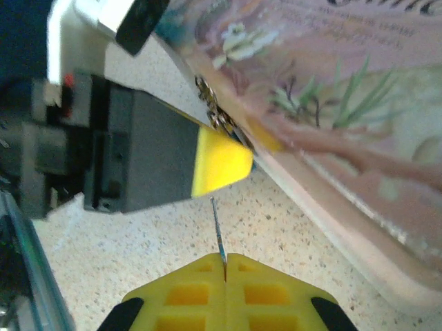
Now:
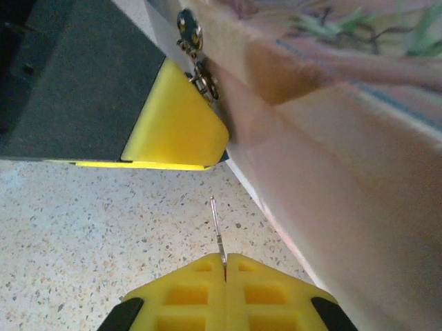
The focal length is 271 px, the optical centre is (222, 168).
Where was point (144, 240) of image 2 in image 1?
[193, 245]
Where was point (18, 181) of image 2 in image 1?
[82, 215]
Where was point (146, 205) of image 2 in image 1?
[187, 215]
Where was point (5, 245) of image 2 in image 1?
[86, 270]
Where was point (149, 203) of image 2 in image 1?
[189, 212]
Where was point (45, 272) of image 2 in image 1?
[121, 286]
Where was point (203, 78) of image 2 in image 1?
moved
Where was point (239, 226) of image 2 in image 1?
[269, 217]
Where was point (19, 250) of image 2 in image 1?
[97, 272]
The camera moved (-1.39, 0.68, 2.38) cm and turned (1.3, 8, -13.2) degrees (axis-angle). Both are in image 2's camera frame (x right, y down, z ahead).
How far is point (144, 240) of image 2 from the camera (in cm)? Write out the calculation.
Same point in image 1: (193, 245)
Lens distortion: small
Corrected for the turn = (193, 245) rotated by (-1.3, -8, 13.2) degrees = (136, 241)
Shift in x = 136 - 144 = -8 px, too small to triangulate
Estimated depth ≈ 19.6 cm
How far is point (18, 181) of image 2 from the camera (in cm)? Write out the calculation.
Same point in image 1: (82, 215)
Lens distortion: small
Corrected for the turn = (82, 215) rotated by (-1.3, -8, 13.2) degrees = (21, 185)
Shift in y = 185 - 181 = 4 px, too small to triangulate
Estimated depth ≈ 28.7 cm
